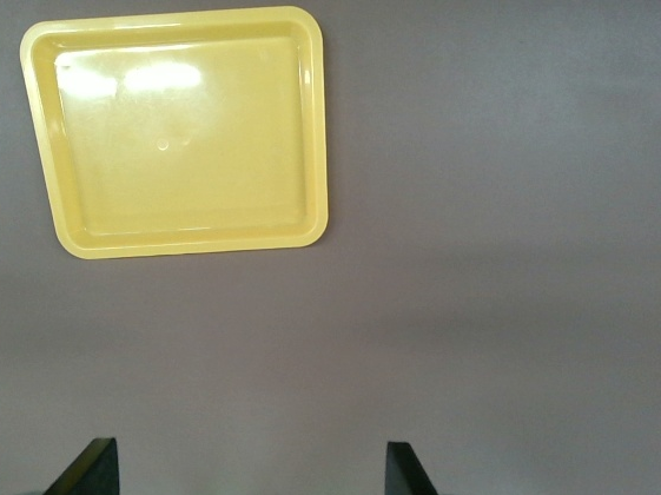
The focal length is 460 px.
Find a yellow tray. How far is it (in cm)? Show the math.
Location: (180, 123)
Opposite edges: (37, 141), (324, 124)
Span in pixels = √((324 - 37)² + (141 - 124)²) = 288 px
Actual span ≈ 33.5 cm
Distance from the camera = focal length × actual span / span in pixels = 460 × 33.5 / 288 = 53.5 cm
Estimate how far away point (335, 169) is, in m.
0.561
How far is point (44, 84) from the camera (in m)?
0.521
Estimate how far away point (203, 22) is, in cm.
49.3
